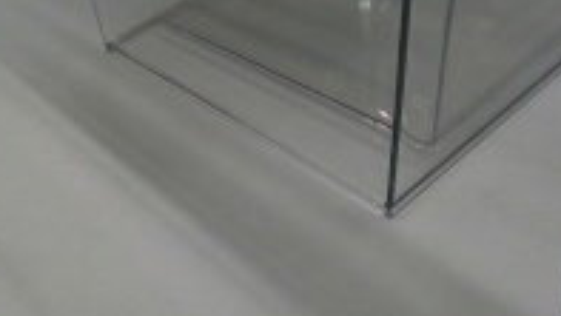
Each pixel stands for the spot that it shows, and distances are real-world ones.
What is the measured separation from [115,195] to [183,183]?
0.024m

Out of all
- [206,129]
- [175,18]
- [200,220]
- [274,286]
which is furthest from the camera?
[175,18]

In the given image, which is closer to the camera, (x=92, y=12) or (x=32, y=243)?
(x=32, y=243)

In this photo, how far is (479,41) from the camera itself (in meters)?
0.197

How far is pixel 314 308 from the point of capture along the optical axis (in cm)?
17.1

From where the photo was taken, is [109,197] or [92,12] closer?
[109,197]

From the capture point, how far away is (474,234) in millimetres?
187

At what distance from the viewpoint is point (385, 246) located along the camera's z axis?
0.185m

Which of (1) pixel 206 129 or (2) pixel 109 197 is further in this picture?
(1) pixel 206 129

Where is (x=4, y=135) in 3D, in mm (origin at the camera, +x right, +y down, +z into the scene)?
(-111, -9, 238)

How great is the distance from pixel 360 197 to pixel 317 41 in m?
0.068

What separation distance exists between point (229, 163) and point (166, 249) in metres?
0.041

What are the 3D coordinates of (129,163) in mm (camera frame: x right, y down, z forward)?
(-55, 2, 220)

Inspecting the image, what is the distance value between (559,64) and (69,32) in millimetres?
209

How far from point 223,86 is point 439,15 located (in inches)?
3.92

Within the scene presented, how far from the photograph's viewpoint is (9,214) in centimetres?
20.5

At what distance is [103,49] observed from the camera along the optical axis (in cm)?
27.7

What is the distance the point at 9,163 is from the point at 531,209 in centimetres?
17.9

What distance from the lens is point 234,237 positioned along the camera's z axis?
0.191 metres

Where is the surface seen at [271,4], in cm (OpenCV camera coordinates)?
(-0.4, -5.7, 23.8)

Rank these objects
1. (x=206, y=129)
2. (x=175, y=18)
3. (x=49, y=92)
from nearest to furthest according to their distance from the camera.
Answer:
(x=206, y=129) → (x=49, y=92) → (x=175, y=18)

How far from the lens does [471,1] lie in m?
0.182

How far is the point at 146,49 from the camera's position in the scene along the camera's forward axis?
0.896 feet
